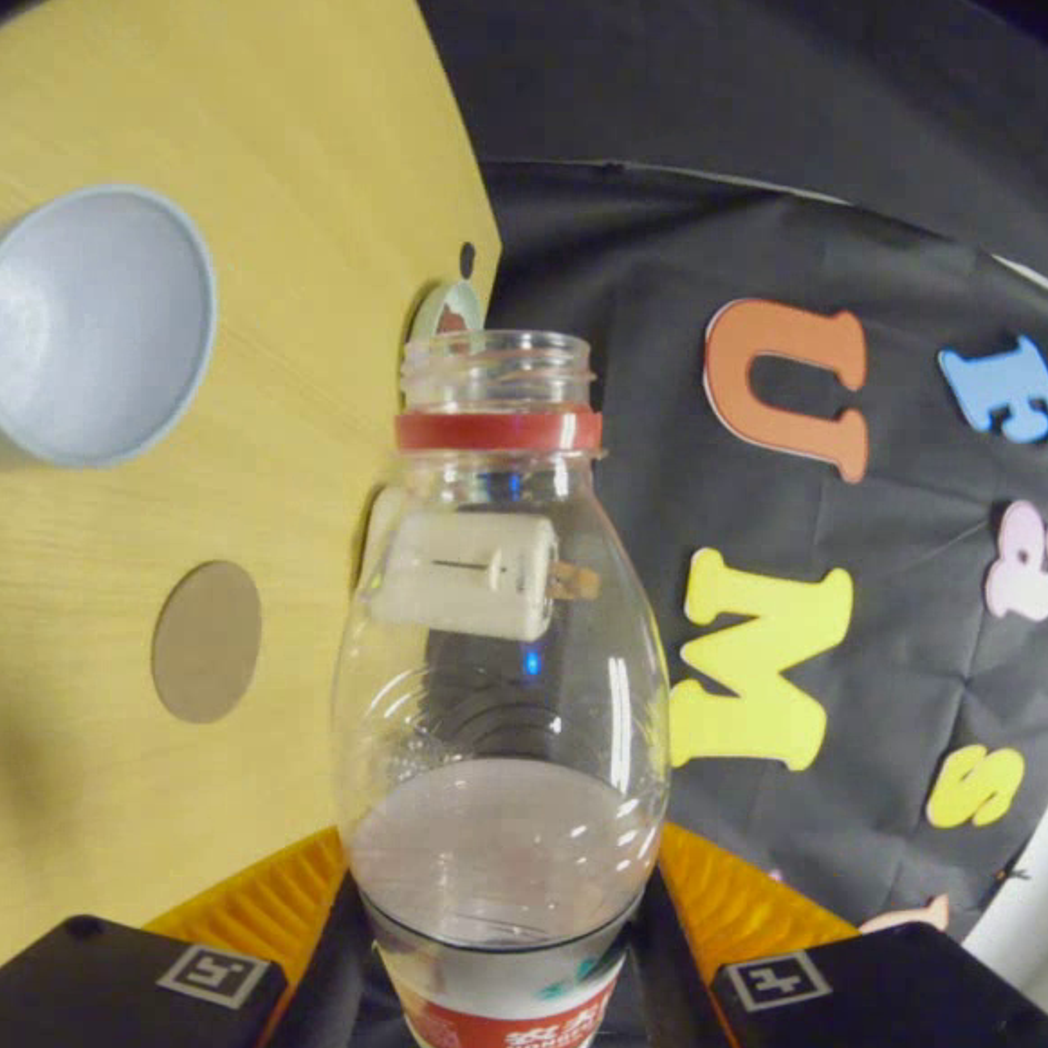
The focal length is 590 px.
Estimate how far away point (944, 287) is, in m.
0.777
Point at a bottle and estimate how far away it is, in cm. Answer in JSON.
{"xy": [498, 670], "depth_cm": 8.9}
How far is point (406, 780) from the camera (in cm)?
9.3
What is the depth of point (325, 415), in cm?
44.6
